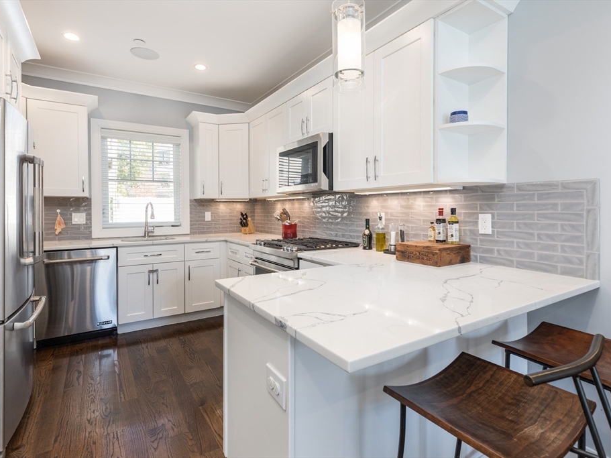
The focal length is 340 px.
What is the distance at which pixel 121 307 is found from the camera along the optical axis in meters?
3.28

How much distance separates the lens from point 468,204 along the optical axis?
80.2 inches

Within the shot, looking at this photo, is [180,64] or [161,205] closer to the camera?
[180,64]

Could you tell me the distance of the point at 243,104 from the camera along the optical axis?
15.0 feet

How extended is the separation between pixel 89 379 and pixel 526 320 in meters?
2.79

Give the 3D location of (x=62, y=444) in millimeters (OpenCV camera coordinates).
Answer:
(-1232, 1094, 1752)

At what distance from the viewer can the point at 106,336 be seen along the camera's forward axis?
3.28 metres

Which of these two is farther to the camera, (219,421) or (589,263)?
(219,421)

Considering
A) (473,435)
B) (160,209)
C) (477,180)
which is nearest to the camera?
(473,435)

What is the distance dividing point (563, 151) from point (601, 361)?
0.96 m

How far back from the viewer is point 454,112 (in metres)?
1.83

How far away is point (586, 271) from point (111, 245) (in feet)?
11.5

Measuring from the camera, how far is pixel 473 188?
79.1 inches

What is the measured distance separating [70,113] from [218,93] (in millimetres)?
1601

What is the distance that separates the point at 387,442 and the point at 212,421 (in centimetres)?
115

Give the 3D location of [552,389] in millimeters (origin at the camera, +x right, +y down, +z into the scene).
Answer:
(741, 482, 1001)

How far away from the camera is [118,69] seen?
349 centimetres

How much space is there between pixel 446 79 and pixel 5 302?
8.31 ft

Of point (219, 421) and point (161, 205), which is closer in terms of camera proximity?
point (219, 421)

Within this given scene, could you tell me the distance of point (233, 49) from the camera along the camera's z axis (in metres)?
3.07

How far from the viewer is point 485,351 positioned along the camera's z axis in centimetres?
146

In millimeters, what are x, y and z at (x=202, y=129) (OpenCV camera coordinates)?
(-1202, -1166, 4015)

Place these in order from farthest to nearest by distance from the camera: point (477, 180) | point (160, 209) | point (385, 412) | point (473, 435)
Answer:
1. point (160, 209)
2. point (477, 180)
3. point (385, 412)
4. point (473, 435)
